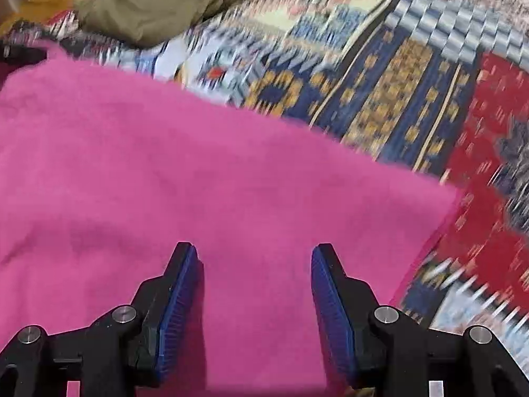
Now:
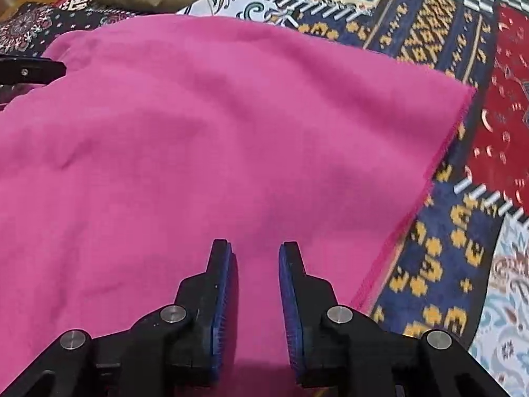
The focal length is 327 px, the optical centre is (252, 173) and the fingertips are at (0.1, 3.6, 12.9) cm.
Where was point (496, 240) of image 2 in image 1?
[436, 311]
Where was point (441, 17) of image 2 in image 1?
[413, 68]
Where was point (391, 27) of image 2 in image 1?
[357, 80]
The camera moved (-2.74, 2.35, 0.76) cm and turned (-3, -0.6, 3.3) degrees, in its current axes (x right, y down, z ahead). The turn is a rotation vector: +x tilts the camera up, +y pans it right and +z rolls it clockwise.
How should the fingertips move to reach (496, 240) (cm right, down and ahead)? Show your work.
Match in image 1: (436, 311)
Lens distortion: too large to triangulate
Depth ≈ 13.4 cm
Right of the camera ≈ 12.9 cm
Down from the camera ≈ 3.5 cm
From the fingertips = (right, down, depth) − fingertips = (12.9, 3.5, 13.4) − (0.1, 3.6, 12.9) = (12.8, -0.1, 0.5) cm
Between the fingers? no
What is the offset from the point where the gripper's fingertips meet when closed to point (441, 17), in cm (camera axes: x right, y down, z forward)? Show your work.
Match in image 1: (413, 68)
Lens distortion: too large to triangulate
Depth ≈ 19.6 cm
Right of the camera ≈ 14.3 cm
Down from the camera ≈ -11.9 cm
From the fingertips = (right, down, depth) − fingertips = (14.3, -11.9, 19.6) − (0.1, 3.6, 12.9) = (14.2, -15.5, 6.7) cm
Between the fingers? no
